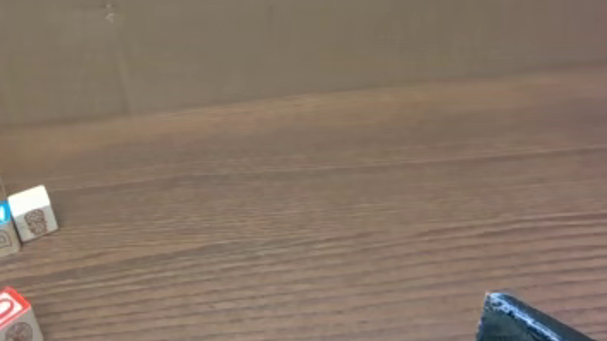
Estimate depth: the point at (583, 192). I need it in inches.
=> I'd say 17.6 inches.
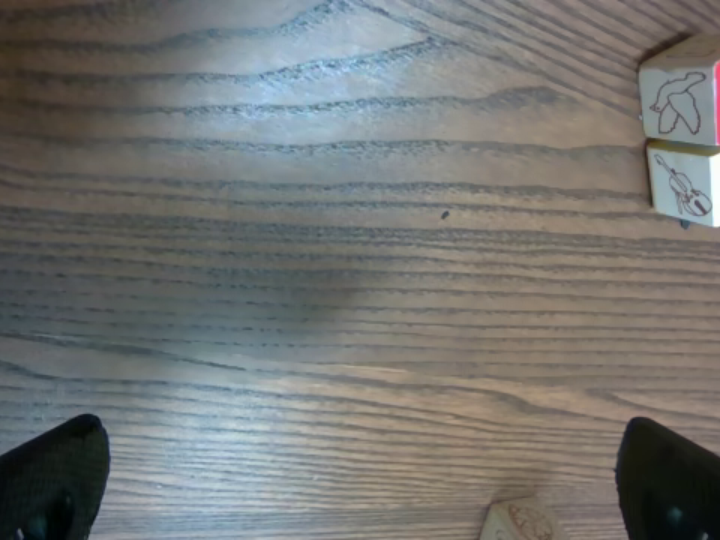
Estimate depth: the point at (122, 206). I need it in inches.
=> I'd say 5.7 inches.
